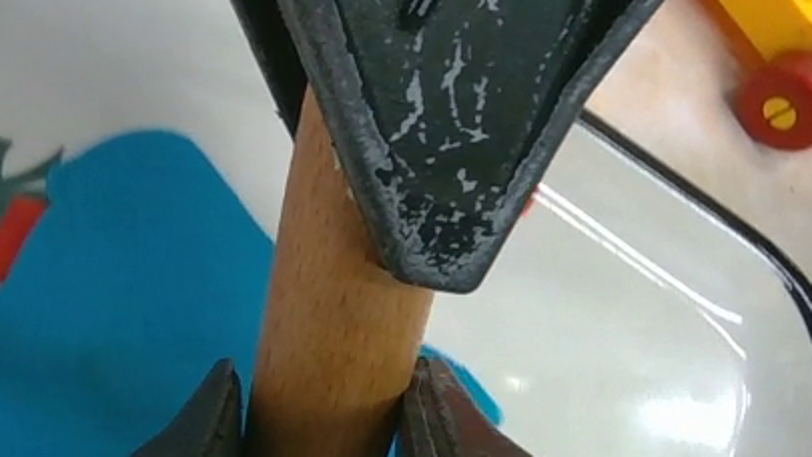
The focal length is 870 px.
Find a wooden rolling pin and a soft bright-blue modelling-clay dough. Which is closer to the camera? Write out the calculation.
Wooden rolling pin: pixel (345, 315), depth ≈ 11.4 cm
Soft bright-blue modelling-clay dough: pixel (61, 373), depth ≈ 17.4 cm
Depths: 11.4 < 17.4
Closer: wooden rolling pin
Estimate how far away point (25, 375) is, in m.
0.17
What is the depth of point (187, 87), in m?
0.20
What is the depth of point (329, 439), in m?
0.12
